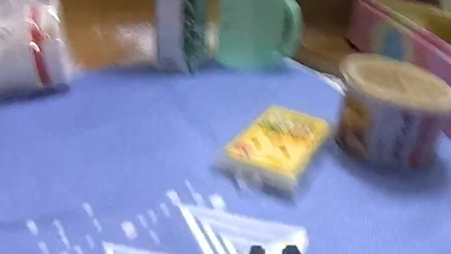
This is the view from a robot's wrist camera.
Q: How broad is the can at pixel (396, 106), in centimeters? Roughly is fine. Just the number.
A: 7
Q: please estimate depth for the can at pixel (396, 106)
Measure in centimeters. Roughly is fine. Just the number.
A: 23
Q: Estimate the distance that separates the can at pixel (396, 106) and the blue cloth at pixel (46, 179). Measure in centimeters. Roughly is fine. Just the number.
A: 23
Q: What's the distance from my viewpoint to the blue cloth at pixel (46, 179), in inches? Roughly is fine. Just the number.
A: 8
